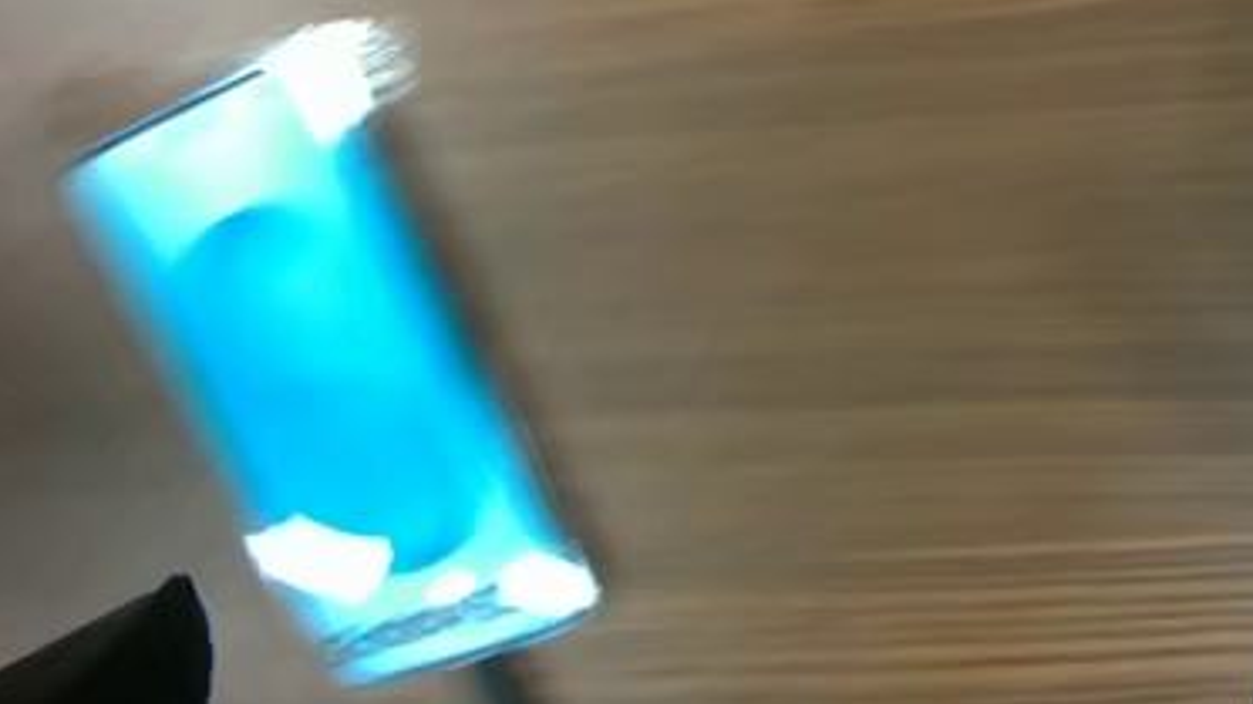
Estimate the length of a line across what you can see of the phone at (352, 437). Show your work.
Physical size ≈ 14.7 cm
Opposite edges: (212, 87), (443, 666)
Size in the image = √((443 − 212)² + (666 − 87)²) = 623 px
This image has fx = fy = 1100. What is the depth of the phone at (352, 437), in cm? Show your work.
Depth = focal length × physical size ÷ size in the image = 1100 × 14.7 ÷ 623 = 26.0 cm
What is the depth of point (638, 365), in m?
0.249
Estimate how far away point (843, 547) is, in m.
0.254
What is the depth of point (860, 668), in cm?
26.1
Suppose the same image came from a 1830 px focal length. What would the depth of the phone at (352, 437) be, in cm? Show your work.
Depth = focal length × physical size ÷ size in the image = 1830 × 14.7 ÷ 623 = 43.2 cm
